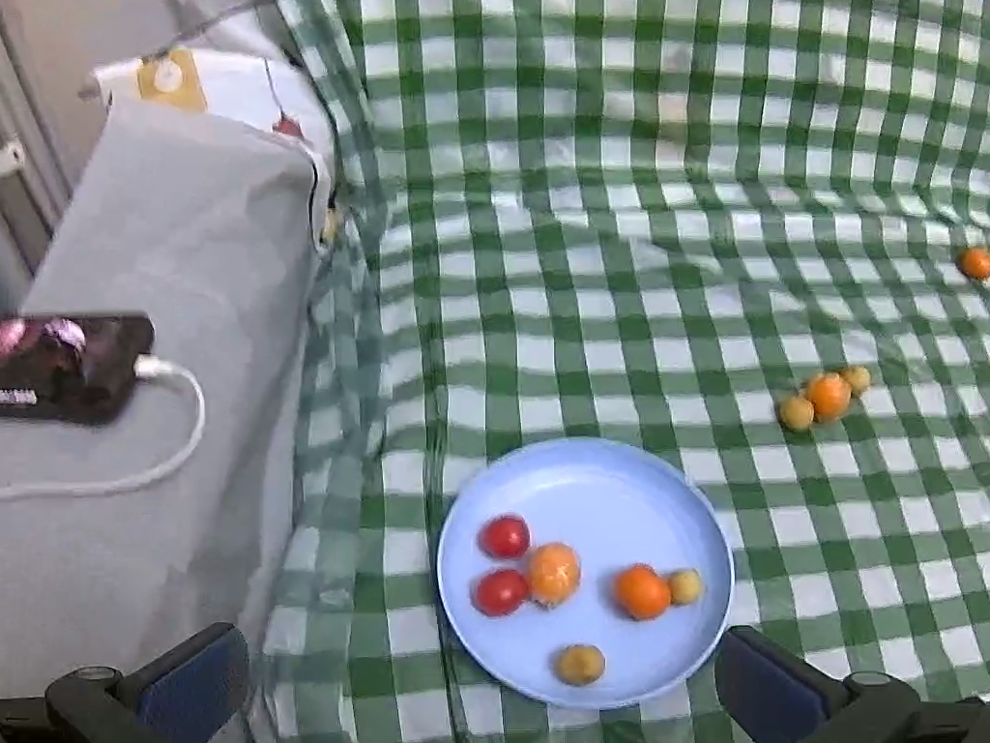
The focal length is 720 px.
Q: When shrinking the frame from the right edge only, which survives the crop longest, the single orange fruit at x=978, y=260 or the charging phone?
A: the charging phone
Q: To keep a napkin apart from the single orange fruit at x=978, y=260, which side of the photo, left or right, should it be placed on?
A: left
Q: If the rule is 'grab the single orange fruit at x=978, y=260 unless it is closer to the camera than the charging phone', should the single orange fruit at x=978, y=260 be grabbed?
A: yes
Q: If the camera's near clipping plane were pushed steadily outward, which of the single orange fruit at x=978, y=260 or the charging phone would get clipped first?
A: the charging phone
